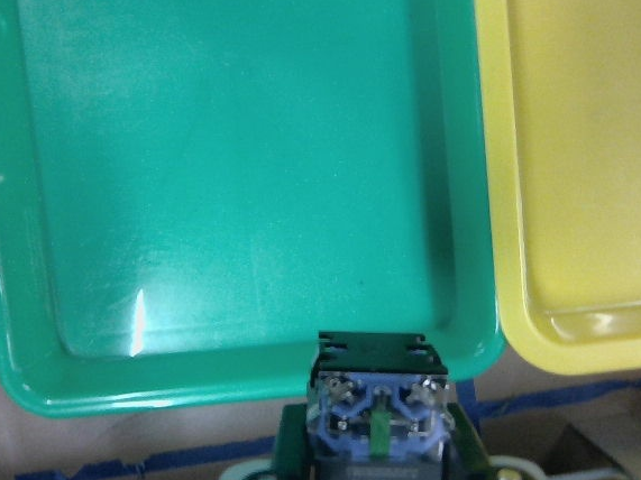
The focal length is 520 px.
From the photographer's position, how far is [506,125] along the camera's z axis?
0.237m

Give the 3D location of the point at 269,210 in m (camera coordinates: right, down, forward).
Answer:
(-0.026, -0.015, 0.271)

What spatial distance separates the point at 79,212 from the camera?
0.892ft

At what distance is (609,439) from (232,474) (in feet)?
0.724

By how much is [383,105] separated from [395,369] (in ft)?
0.568

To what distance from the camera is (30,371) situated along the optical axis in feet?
0.848

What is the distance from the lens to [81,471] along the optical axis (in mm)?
285

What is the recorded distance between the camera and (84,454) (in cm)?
28.4

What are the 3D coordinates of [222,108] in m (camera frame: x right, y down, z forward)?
(-0.049, -0.067, 0.267)

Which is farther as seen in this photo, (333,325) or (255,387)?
(333,325)

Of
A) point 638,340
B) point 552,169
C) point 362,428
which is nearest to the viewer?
point 362,428

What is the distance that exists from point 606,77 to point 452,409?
209 mm

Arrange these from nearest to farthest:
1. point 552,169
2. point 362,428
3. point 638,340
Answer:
point 362,428 → point 638,340 → point 552,169

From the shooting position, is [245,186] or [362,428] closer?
[362,428]

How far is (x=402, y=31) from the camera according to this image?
0.263 meters

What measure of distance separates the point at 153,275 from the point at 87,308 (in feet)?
0.129

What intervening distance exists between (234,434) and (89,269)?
4.59 inches

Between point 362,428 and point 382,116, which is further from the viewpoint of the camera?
point 382,116

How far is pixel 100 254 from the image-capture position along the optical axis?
0.273m

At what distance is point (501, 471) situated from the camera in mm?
110

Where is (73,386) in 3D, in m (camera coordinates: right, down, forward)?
(-0.123, 0.073, 0.262)

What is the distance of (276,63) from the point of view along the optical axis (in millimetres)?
265

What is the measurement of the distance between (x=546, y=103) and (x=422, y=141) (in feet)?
0.215
